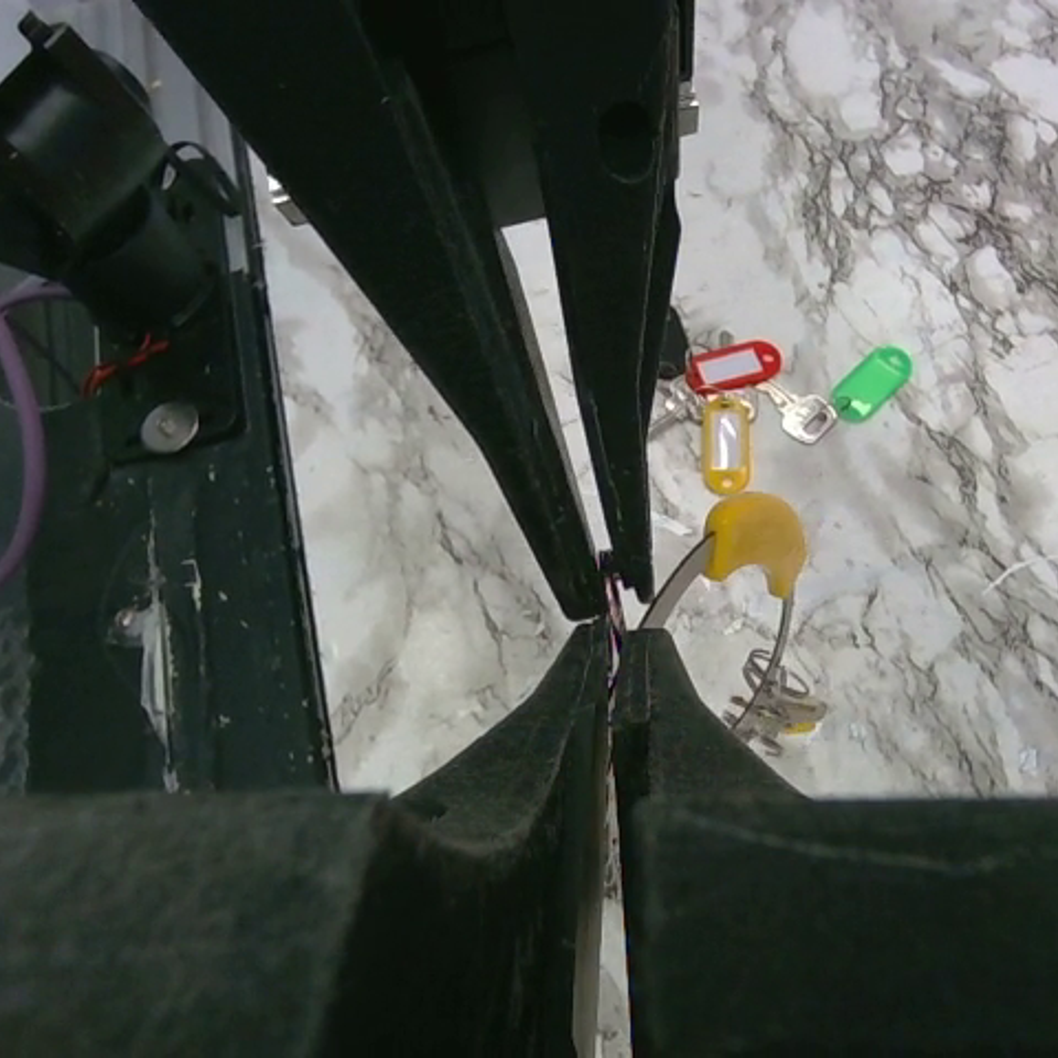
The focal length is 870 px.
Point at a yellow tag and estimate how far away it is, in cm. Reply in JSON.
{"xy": [728, 417], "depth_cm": 41.2}
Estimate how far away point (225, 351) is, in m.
0.455
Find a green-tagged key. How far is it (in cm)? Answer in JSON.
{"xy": [884, 369], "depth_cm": 42.1}
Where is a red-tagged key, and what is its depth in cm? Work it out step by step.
Location: (741, 364)
Edge pixels: (686, 378), (781, 356)
Span in pixels = √((781 - 686)² + (378 - 356)²) = 98 px
Actual span ≈ 4.8 cm
Depth = focal length × actual span / span in pixels = 870 × 4.8 / 98 = 42.6 cm
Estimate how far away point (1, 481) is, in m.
0.438
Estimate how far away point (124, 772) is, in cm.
37.2
